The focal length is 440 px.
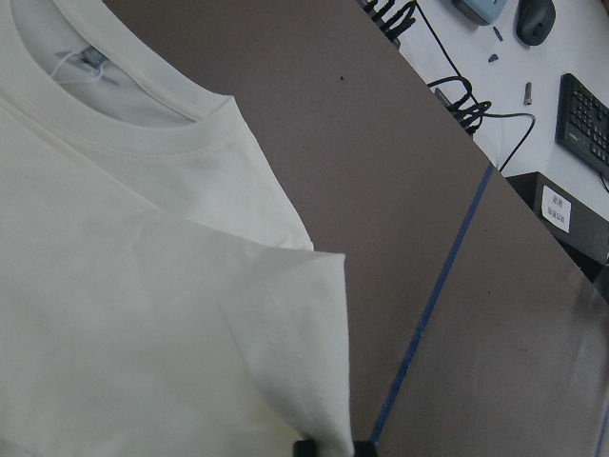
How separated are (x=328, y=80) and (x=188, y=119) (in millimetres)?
142

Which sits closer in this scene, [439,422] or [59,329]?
[59,329]

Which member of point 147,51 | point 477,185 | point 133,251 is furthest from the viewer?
point 477,185

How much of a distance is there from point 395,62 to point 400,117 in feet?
0.187

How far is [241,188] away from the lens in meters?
0.349

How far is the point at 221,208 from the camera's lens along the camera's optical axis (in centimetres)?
33.8

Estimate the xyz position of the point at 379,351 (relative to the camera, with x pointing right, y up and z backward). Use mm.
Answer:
(69, -112, -412)

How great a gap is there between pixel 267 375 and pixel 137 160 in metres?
0.198

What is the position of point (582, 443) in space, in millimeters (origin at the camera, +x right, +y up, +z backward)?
(377, -287, -596)

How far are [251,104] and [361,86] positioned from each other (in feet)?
0.402

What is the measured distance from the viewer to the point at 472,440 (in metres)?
0.473

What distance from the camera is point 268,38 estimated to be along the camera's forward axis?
0.372 meters

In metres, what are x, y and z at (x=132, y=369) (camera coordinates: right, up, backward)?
(-0.107, -0.087, -0.276)

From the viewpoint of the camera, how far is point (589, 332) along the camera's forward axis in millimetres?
625

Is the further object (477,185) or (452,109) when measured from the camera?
(452,109)

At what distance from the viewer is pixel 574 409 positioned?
0.588 metres

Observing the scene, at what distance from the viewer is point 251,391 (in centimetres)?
25.0

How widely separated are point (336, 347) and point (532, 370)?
471mm

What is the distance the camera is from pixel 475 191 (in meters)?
0.507

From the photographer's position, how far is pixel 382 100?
43.8cm

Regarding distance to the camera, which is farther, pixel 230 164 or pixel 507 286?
pixel 507 286

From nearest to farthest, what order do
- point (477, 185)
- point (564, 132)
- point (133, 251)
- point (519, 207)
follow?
point (133, 251)
point (477, 185)
point (519, 207)
point (564, 132)

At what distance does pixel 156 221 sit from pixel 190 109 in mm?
89
